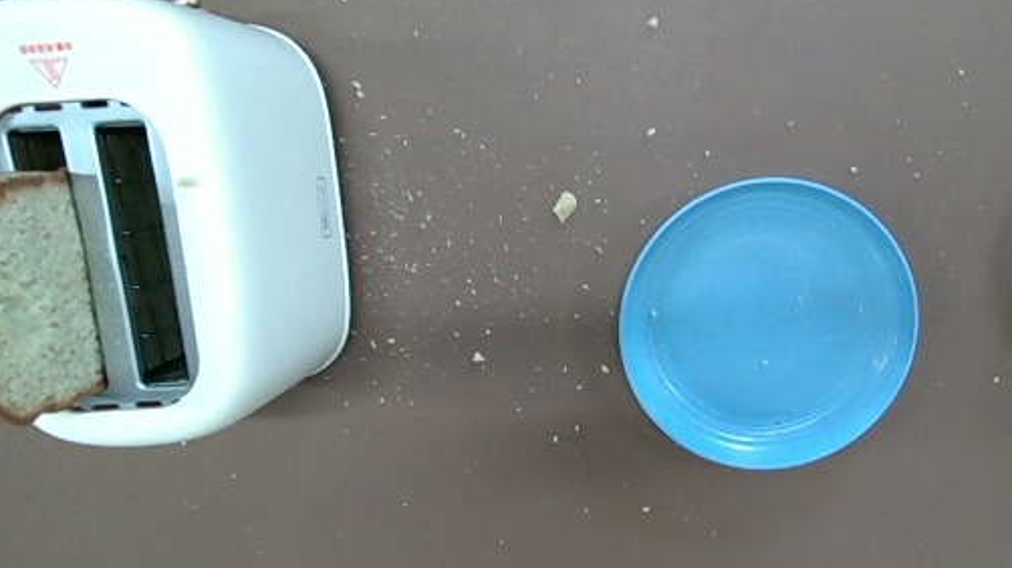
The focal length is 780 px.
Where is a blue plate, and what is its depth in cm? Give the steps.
Pixel: (771, 315)
Endpoints: (619, 323), (918, 323)
Apparent size = 918 - 619 = 299 px
Actual size ≈ 19.8 cm
Distance = focal length · actual size / apparent size = 780 · 19.8 / 299 = 51.7 cm
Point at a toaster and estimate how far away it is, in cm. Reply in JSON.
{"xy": [184, 115], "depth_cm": 35.8}
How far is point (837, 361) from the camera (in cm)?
53.6
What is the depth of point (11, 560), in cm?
57.8
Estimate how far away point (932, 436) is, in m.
0.55
